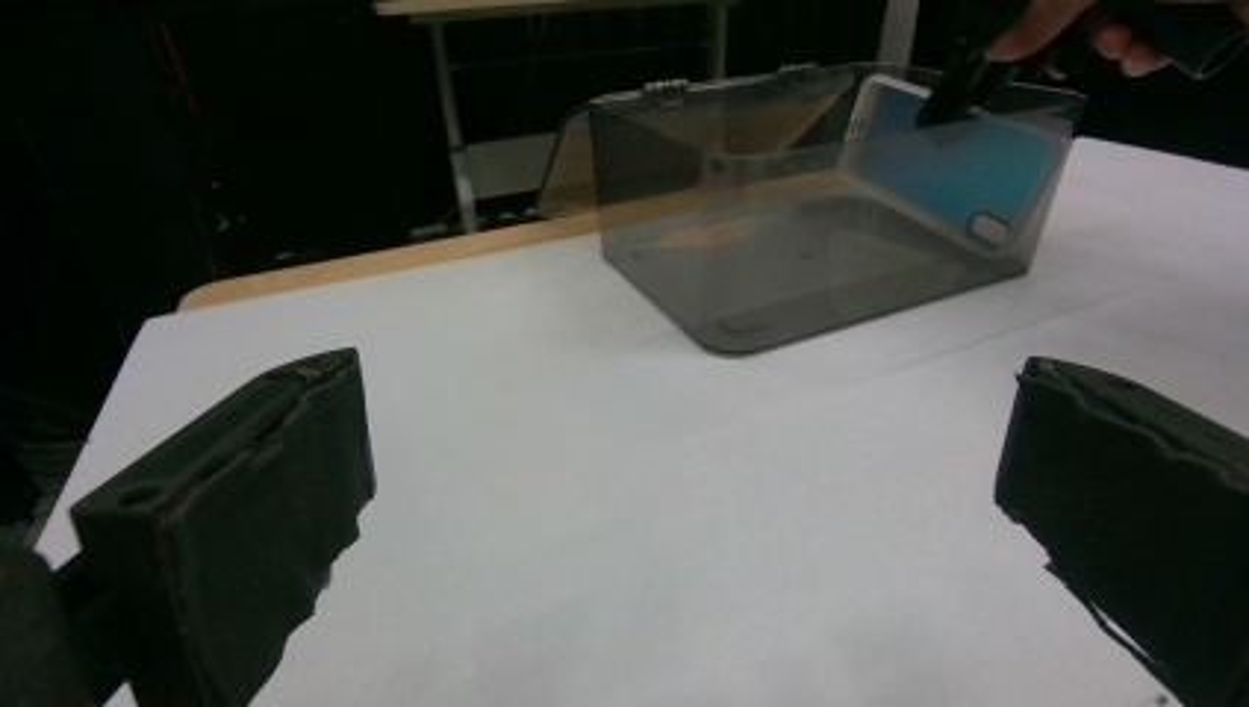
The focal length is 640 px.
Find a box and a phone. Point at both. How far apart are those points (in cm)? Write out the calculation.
Box: at (799, 216), depth ~ 28.7 cm
Phone: at (961, 172), depth ~ 31.5 cm
Difference across the image ~ 9.3 cm
Depth difference = 31.5 - 28.7 = 2.8 cm
Total distance = sqrt(difference across the image**2 + depth difference**2) = sqrt(9.3**2 + 2.8**2) = 9.7 cm
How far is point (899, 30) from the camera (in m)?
2.148
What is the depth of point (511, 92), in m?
1.754
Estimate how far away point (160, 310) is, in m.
1.397
